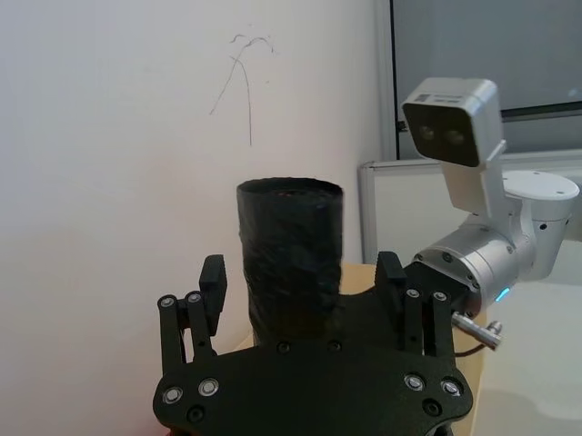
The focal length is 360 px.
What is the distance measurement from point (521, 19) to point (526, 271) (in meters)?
0.77

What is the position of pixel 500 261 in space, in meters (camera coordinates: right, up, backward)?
(0.134, -0.027, -0.226)

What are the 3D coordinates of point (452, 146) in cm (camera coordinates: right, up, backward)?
(8.1, 3.6, -17.7)

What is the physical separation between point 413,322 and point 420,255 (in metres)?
0.11

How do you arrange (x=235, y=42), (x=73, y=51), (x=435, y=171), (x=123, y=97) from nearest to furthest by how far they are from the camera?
(x=73, y=51)
(x=123, y=97)
(x=235, y=42)
(x=435, y=171)

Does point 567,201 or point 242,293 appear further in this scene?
point 242,293

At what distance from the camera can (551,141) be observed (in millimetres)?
766

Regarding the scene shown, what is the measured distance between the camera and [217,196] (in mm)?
406

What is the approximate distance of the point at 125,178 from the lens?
304mm

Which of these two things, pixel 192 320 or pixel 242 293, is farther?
pixel 242 293

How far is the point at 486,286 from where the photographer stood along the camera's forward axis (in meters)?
0.22

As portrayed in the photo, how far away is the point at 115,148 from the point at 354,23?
0.62 meters

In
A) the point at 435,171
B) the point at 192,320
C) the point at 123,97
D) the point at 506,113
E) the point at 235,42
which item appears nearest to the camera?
the point at 192,320

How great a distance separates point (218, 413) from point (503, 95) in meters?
0.92

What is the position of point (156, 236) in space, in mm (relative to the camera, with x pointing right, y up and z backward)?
(-125, -16, -335)

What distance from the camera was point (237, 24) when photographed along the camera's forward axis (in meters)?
0.42

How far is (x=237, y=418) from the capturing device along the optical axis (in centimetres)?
10.1

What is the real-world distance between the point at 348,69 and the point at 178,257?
21.37 inches

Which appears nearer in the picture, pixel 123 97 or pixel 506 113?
pixel 123 97

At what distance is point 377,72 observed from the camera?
0.87 m

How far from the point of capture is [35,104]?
0.791 feet

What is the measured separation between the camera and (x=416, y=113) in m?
0.18

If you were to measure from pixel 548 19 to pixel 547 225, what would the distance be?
2.428 feet
